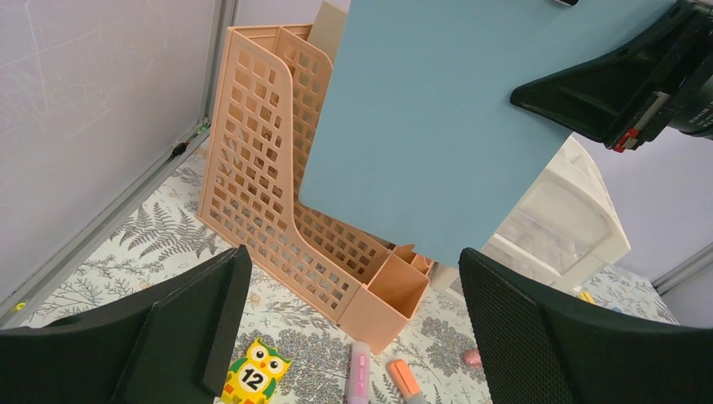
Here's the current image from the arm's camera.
What's the camera depth reading for the point at x=154, y=168? 0.59 m
Tell me the distance from the viewpoint to the point at x=92, y=112. 0.41 m
Tell which is farther away: the point at x=355, y=377 or the point at x=497, y=236. the point at x=497, y=236
Pick the nearer of the point at x=694, y=106 and the point at x=271, y=123. the point at x=694, y=106
Determine the distance from the point at x=271, y=123 to the point at x=355, y=377. 0.30 m
Give the depth of the point at x=118, y=340 relative to the camera. 0.07 m
